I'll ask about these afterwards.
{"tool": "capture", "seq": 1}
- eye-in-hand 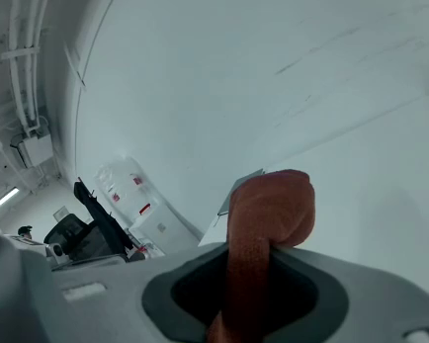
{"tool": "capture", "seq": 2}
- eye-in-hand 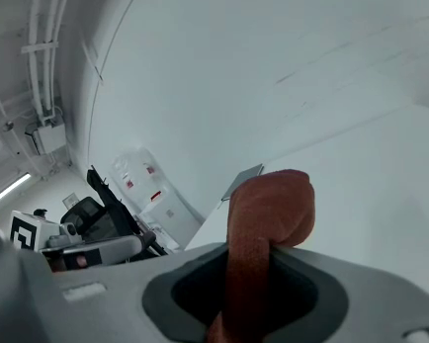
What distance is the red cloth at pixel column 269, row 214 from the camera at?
9.3cm

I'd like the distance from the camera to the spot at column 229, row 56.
61.6cm

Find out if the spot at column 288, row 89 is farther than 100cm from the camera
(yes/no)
no

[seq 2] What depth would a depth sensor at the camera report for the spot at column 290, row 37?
43.8cm

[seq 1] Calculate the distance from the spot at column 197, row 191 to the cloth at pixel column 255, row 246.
92.6cm

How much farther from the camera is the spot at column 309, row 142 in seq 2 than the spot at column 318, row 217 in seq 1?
34.7cm

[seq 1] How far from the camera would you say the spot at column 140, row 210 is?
116.7cm

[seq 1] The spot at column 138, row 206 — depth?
116.4cm

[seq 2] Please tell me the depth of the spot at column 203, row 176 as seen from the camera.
110.4cm

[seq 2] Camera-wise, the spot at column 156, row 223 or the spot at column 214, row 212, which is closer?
the spot at column 214, row 212

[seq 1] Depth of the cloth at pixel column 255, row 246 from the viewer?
8.5cm

